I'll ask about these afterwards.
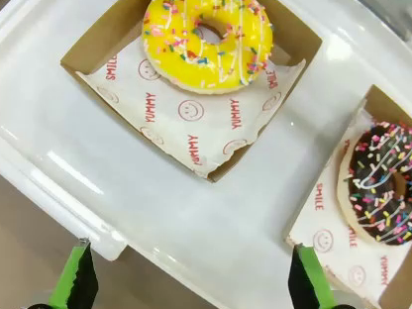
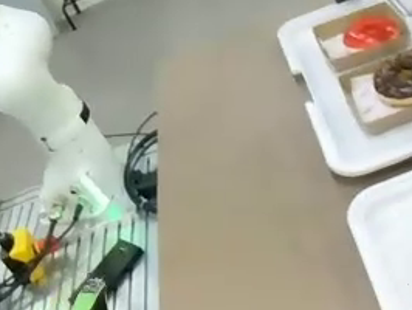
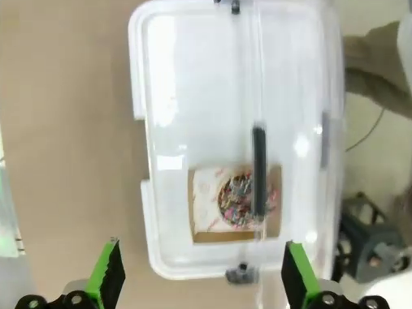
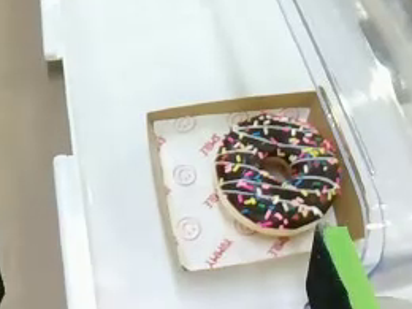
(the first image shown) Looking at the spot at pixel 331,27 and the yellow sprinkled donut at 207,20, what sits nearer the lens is the yellow sprinkled donut at 207,20.
